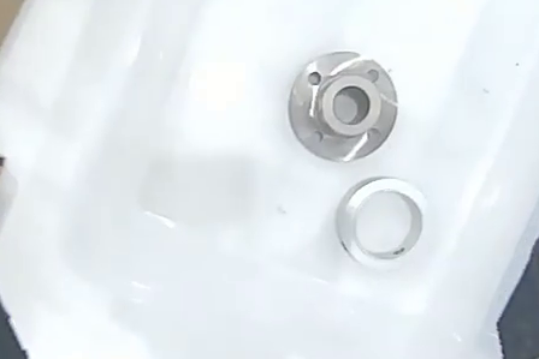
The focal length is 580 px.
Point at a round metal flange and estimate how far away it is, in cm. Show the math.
Location: (343, 107)
Edge pixels: (343, 52), (343, 161)
Size in pixels = 161 - 52 = 109 px
True size ≈ 5.6 cm
Distance from the camera = focal length · true size / size in pixels = 580 · 5.6 / 109 = 29.8 cm
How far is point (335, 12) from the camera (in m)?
0.299
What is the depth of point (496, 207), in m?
0.315
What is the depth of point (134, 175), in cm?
30.3
